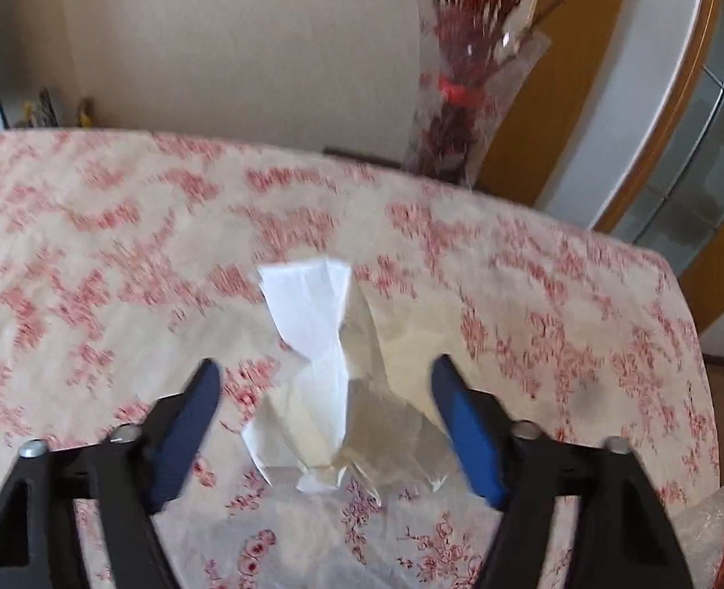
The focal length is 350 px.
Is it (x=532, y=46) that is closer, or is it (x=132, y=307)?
(x=132, y=307)

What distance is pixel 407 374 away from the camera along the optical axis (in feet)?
0.567

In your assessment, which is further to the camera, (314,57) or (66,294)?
(314,57)

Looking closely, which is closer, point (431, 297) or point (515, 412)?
point (515, 412)

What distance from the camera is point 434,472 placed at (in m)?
0.121

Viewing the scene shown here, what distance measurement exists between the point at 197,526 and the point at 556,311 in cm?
24.2

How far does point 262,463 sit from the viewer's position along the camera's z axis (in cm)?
11.3

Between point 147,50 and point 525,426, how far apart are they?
0.866m

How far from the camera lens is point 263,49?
1.731 feet

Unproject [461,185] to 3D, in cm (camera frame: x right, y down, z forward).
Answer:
(11.5, -12.2, 37.3)

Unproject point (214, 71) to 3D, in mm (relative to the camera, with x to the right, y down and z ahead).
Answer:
(-297, -458, 566)

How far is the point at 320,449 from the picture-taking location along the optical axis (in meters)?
0.103

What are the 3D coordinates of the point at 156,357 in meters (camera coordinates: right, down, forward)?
(-0.101, 0.033, 0.151)

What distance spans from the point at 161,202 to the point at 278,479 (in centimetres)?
19.7

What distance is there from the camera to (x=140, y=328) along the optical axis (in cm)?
15.7

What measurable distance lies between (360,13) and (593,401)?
63.3 centimetres

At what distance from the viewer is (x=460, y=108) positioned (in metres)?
0.304

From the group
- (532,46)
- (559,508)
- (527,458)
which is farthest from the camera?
(532,46)

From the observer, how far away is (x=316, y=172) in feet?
0.840

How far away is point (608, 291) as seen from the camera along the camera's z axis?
0.783 ft

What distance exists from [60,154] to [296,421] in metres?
0.351

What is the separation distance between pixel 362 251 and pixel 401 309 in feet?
0.151

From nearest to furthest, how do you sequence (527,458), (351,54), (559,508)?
(527,458)
(559,508)
(351,54)
